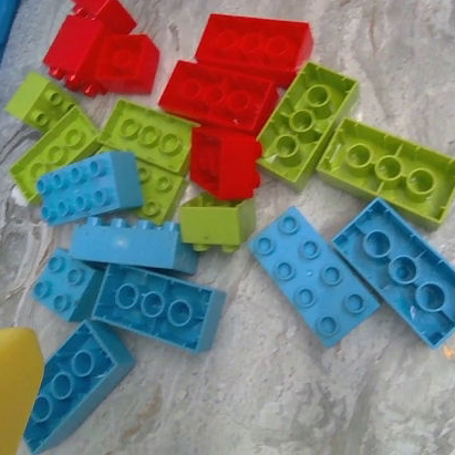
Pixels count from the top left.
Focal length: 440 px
A vertical line sweeps across the photo from left to right. Which does it reach last, the small light blue brick seen at (100, 184) or the green brick seen at (296, 134)? Answer: The green brick
Would telling the robot to swing its gripper rightward in the camera frame send it away from it or toward it, with respect to the small light blue brick seen at (100, 184)? Answer: Away from it
To move the green brick seen at (296, 134) closer to the middle of the picture, which way would it have to go, left or right? Answer: Left
